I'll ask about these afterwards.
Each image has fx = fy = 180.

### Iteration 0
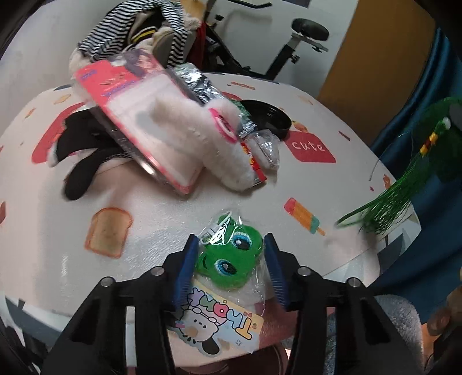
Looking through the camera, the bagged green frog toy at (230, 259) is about one hundred seven millimetres away.
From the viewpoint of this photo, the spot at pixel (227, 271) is one hundred five millimetres away.

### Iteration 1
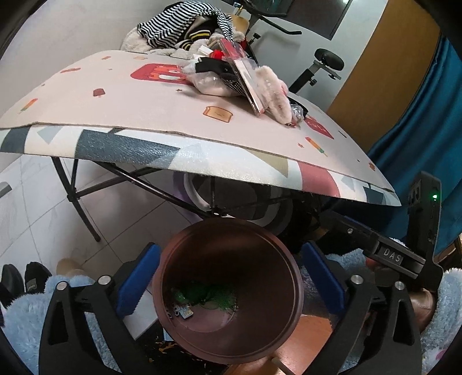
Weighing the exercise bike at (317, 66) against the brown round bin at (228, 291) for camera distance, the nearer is the brown round bin.
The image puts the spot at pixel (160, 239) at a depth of five hundred eighty-eight millimetres.
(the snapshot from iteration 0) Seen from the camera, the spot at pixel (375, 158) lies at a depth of three hundred thirty-three millimetres.
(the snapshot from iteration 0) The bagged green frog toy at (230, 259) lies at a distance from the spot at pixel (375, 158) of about four hundred fifty-one millimetres.
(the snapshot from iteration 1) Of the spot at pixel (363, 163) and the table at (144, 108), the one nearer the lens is the table at (144, 108).
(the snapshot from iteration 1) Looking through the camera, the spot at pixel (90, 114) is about one hundred fifty-four millimetres away.
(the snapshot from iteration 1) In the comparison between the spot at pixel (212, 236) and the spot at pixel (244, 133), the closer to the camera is the spot at pixel (244, 133).
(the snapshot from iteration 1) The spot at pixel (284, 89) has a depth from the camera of two hundred sixty-six millimetres.
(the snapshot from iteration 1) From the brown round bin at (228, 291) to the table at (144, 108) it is four hundred seventy millimetres.
